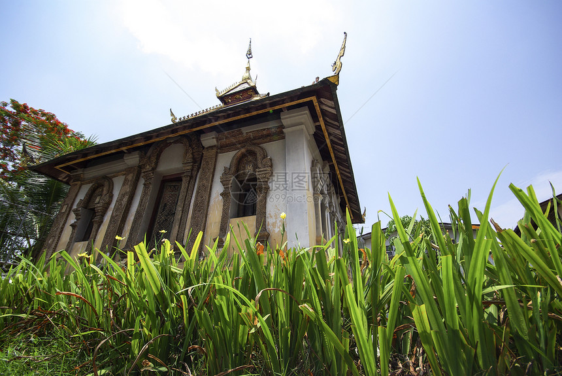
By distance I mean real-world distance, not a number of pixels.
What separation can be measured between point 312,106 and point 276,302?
5.21 metres

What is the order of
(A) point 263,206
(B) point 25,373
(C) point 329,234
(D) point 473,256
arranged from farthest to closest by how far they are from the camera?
(C) point 329,234
(A) point 263,206
(B) point 25,373
(D) point 473,256

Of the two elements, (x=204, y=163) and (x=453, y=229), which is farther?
(x=204, y=163)

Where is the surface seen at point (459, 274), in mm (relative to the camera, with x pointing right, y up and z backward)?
(567, -273, -861)

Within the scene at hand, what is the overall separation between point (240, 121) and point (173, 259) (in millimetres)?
5073

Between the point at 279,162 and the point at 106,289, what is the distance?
424 centimetres

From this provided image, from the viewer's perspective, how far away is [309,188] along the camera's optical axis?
5.18 m

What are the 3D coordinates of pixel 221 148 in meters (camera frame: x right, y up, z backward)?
(-1.37, 0.92, -6.27)

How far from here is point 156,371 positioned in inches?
41.7

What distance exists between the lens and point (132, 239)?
5.94 m

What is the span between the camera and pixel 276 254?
1232 mm

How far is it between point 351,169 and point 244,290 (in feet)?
22.9

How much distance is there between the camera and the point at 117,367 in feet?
3.90

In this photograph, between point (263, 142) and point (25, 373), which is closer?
point (25, 373)

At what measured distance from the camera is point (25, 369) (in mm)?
1237

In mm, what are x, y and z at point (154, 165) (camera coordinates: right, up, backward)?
(-3130, 550, -6723)

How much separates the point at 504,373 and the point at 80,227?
8.63 m

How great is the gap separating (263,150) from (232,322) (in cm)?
492

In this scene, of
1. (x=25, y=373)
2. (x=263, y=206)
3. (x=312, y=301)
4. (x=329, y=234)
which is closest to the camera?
(x=312, y=301)

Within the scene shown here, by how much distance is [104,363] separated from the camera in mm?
1188

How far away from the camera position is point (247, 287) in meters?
1.20

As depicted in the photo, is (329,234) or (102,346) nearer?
(102,346)

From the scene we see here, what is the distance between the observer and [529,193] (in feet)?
2.73
